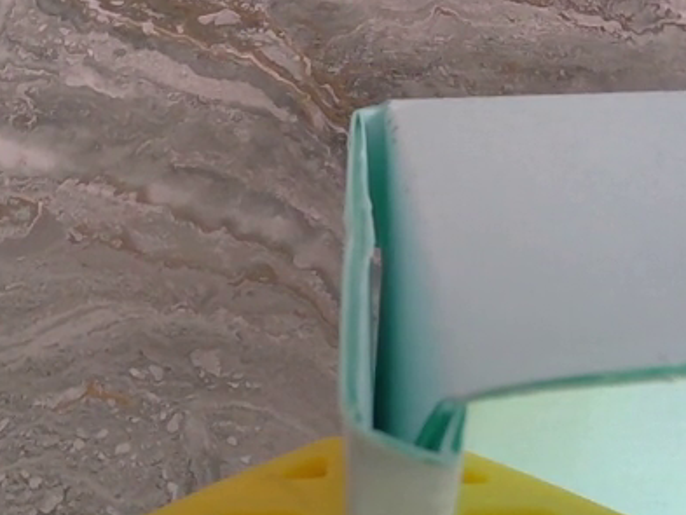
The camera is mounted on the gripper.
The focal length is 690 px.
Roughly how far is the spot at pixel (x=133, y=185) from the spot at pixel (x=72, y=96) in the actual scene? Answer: 1.8 inches
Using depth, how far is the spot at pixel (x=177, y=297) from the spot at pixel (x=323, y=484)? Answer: 6.3 inches
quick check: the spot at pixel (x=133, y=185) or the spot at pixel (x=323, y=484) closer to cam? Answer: the spot at pixel (x=323, y=484)
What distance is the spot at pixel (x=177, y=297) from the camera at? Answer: 9.0 inches
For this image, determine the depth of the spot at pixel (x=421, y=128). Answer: 2.7 inches
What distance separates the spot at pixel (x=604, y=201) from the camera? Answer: 2.4 inches
